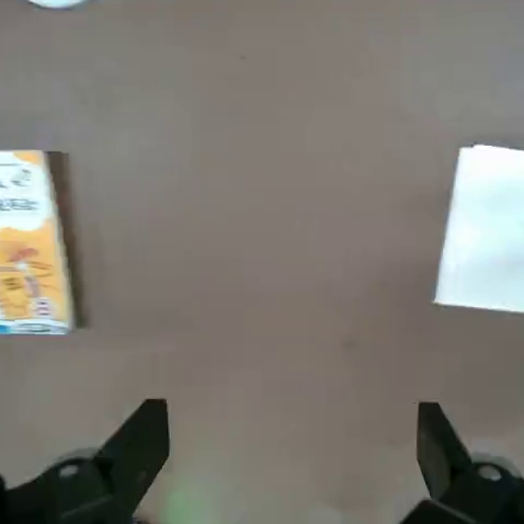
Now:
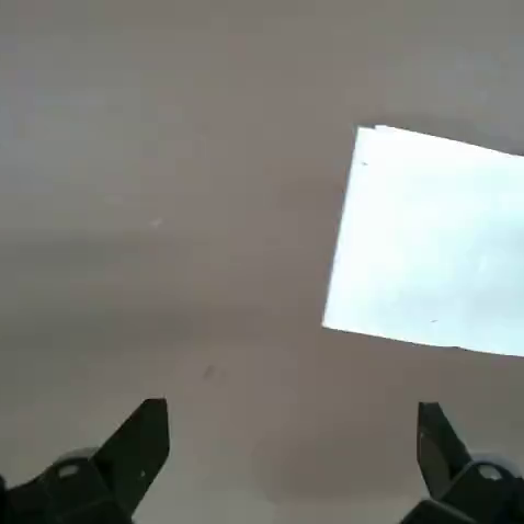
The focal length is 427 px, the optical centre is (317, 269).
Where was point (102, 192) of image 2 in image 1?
[264, 209]
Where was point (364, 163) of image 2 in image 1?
[466, 175]
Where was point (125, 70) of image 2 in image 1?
[283, 116]
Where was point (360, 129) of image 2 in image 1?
[461, 149]
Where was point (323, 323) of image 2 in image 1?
[434, 301]
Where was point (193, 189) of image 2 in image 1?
[335, 202]
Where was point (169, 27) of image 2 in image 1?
[317, 81]
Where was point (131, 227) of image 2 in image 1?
[286, 235]
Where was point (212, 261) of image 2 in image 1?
[349, 257]
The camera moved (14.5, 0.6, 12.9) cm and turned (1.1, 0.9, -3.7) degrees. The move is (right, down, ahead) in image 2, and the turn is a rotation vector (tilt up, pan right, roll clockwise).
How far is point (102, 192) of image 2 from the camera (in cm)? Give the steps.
In image 1: (264, 209)
Lens distortion: small
Corrected for the turn = (264, 209) rotated by (-1.1, -0.9, 3.7) degrees = (261, 214)
Parallax in x = 261 - 102 = 159 px
Pixels from centre = 261 - 317 = -56 px
Depth = (focal length * move right - pixels from centre * move ahead) / parallax = (427 * 14.5 - (-56) * 12.9) / 159 = (6191.5 - (-722.4)) / 159 = 6913.9 / 159 = 43.5 cm
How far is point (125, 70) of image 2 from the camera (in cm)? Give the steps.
In image 1: (283, 116)
Lens distortion: small
Corrected for the turn = (283, 116) rotated by (-1.1, -0.9, 3.7) degrees = (286, 123)
Parallax in x = 286 - 125 = 161 px
Pixels from centre = 286 - 317 = -31 px
Depth = (focal length * move right - pixels from centre * move ahead) / parallax = (427 * 14.5 - (-31) * 12.9) / 161 = (6191.5 - (-399.9)) / 161 = 6591.4 / 161 = 40.9 cm
